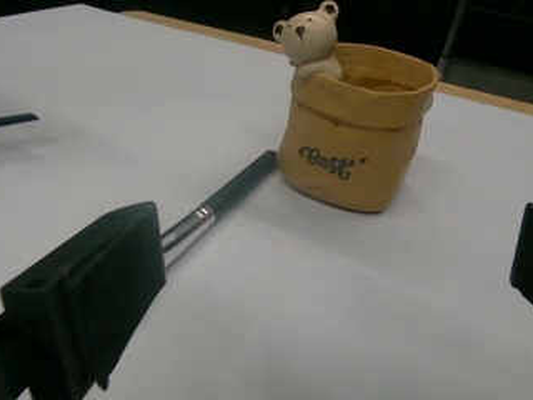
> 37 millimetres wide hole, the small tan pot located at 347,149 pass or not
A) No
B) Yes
A
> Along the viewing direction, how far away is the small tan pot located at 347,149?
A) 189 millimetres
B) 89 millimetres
A
